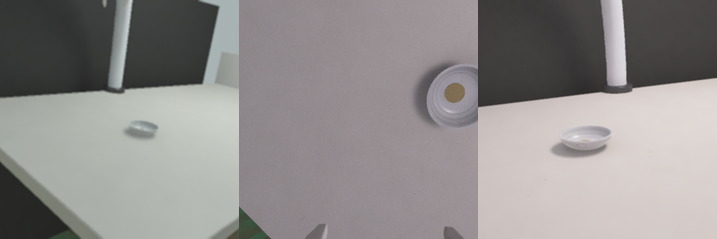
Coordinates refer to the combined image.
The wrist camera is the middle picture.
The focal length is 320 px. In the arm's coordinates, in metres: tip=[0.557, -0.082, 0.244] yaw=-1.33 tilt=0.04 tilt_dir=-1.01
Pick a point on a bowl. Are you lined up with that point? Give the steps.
Bowl: at (469, 103)
Spot straight below the gripper: (373, 54)
Offset right in the image ≈ 0.123 m
Offset up in the image ≈ -0.058 m
Image right, in the arm's axes = (cos(yaw), sin(yaw)) = (cos(-1.33), sin(-1.33)) = (0.238, -0.971)
Image up, in the arm's axes = (-sin(yaw), cos(yaw)) = (0.971, 0.238)
Move = offset right · image right + offset up · image up = 0.123 · (0.238, -0.971) + (-0.058) · (0.971, 0.238) = (-0.027, -0.133) m
Target = tip + move = (0.557, -0.082) + (-0.027, -0.133) = (0.530, -0.215) m
Length of the move = √((-0.027)² + (-0.133)²) = 0.136 m
Lined up (within 0.02 m)? 0.136 ≥ 0.02, so no
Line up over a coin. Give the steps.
Coin: at (454, 92)
Spot straight below the gripper: (373, 54)
Offset right in the image ≈ 0.102 m
Offset up in the image ≈ -0.043 m
Image right, in the arm's axes = (cos(yaw), sin(yaw)) = (cos(-1.33), sin(-1.33)) = (0.238, -0.971)
Image up, in the arm's axes = (-sin(yaw), cos(yaw)) = (0.971, 0.238)
Move = offset right · image right + offset up · image up = 0.102 · (0.238, -0.971) + (-0.043) · (0.971, 0.238) = (-0.017, -0.109) m
Target = tip + move = (0.557, -0.082) + (-0.017, -0.109) = (0.540, -0.191) m
Length of the move = √((-0.017)² + (-0.109)²) = 0.110 m
Lined up before moving (within 0.02 m)? 0.110 ≥ 0.02, so no
